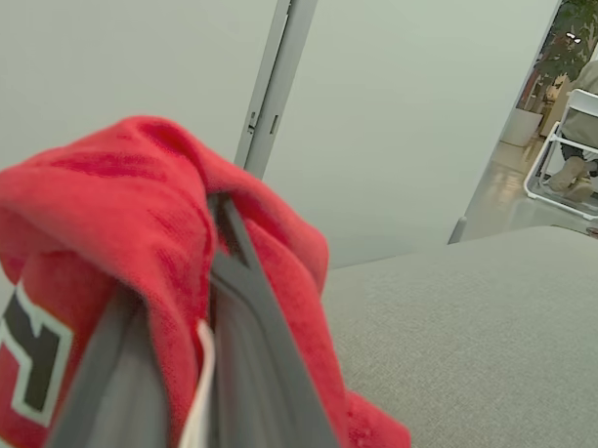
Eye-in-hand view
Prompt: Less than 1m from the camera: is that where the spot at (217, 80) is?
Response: Yes

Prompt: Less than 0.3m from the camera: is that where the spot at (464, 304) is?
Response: No

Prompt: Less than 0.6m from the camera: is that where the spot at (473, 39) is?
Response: No

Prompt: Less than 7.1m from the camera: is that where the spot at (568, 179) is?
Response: Yes

